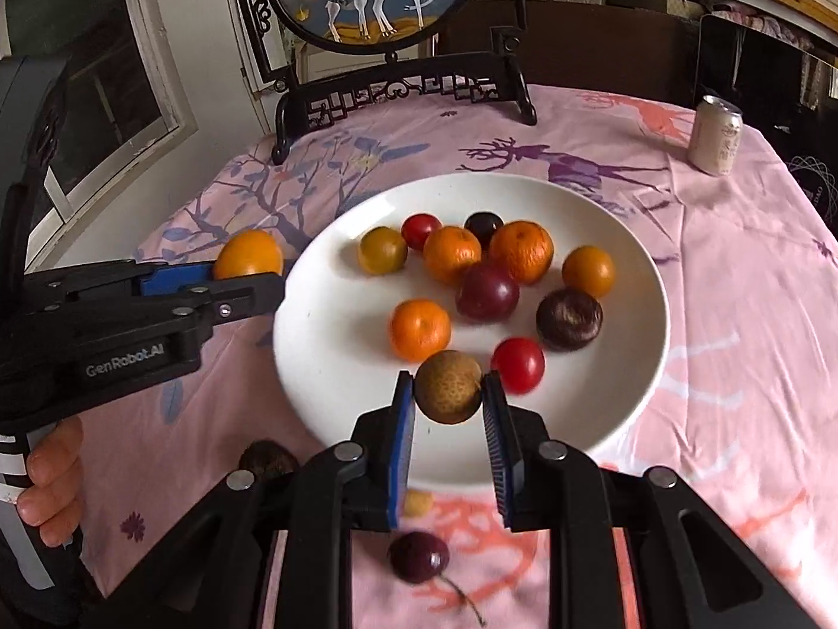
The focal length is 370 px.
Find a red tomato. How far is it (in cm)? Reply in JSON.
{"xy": [517, 364], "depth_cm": 18.5}
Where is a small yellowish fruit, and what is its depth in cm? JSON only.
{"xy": [418, 503], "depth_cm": 15.5}
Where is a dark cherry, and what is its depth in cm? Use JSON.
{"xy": [419, 555], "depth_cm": 13.4}
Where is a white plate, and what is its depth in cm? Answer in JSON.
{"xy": [622, 236], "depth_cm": 24.5}
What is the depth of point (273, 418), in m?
0.209
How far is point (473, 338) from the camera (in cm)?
23.1
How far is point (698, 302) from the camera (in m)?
0.231
